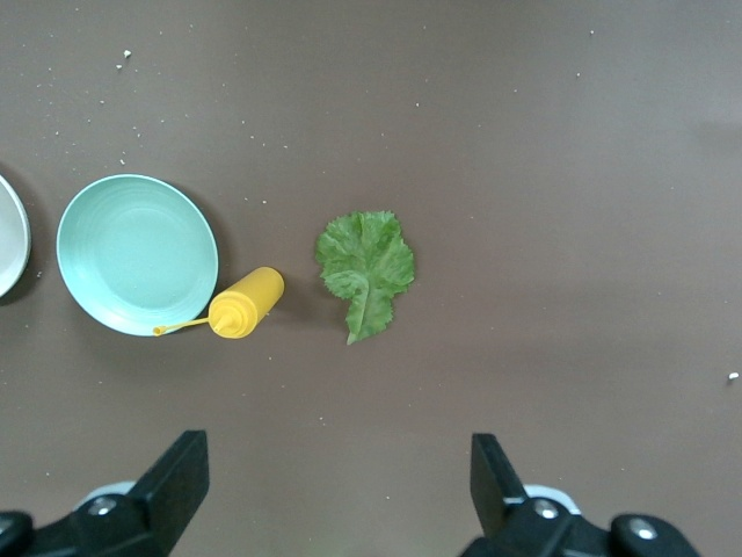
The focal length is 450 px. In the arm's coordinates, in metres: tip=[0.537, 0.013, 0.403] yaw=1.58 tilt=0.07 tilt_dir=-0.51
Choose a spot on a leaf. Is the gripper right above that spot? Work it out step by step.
Leaf: pixel (364, 255)
Spot straight below the gripper: (373, 272)
Gap right in the image: about -0.011 m
Gap up in the image: about 0.020 m
Image right, in the arm's axes = (cos(yaw), sin(yaw)) = (cos(1.58), sin(1.58)) = (-0.009, 1.000)
Image up, in the arm's axes = (-sin(yaw), cos(yaw)) = (-1.000, -0.009)
Move = gap right * image right + gap up * image up = -0.011 * (-0.009, 1.000) + 0.020 * (-1.000, -0.009) = (-0.020, -0.011) m
Goal = tip + move = (0.537, 0.013) + (-0.020, -0.011) = (0.517, 0.002) m
Length of the move = sqrt((-0.020)^2 + (-0.011)^2) = 0.023 m
Lined up (within 0.02 m)? 0.023 >= 0.02, so no
